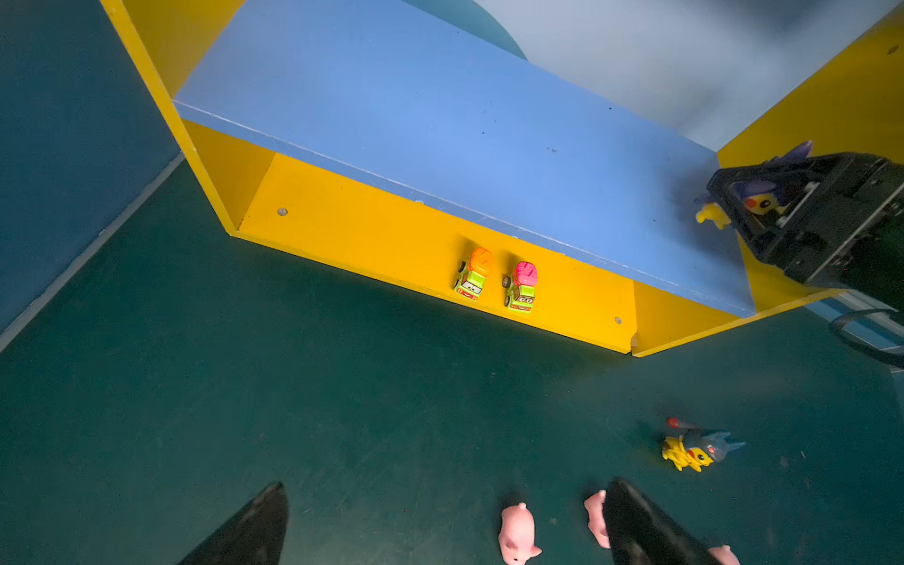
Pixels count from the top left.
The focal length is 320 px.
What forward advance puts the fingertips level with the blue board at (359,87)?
Approximately 9.1 inches

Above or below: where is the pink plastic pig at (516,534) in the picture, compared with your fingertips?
Below

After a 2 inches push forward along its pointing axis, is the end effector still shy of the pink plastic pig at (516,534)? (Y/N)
Y

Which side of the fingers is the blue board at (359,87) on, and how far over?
2.7 inches to the left

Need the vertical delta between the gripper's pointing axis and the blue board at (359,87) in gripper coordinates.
4.7 inches up

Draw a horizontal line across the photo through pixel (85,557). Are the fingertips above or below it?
Above

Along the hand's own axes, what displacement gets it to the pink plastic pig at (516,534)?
2.5 inches to the right, 8.2 inches down and 4.1 inches forward

